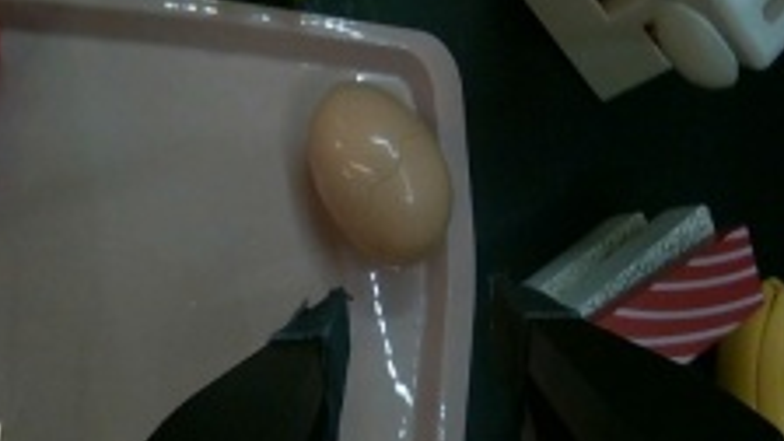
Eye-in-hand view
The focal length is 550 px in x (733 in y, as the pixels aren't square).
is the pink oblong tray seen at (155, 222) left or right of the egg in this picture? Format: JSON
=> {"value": "left"}
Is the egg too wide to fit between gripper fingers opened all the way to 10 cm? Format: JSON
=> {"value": false}
